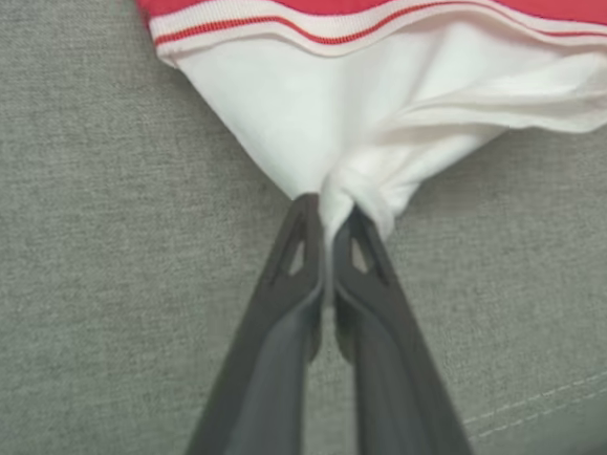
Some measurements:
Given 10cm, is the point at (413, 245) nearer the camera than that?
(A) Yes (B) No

(B)

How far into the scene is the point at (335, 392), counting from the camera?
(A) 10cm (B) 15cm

(B)

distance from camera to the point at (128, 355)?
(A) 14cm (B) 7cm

(A)

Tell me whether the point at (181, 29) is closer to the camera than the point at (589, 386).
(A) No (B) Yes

(B)

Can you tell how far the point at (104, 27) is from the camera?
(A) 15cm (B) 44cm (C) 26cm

(A)

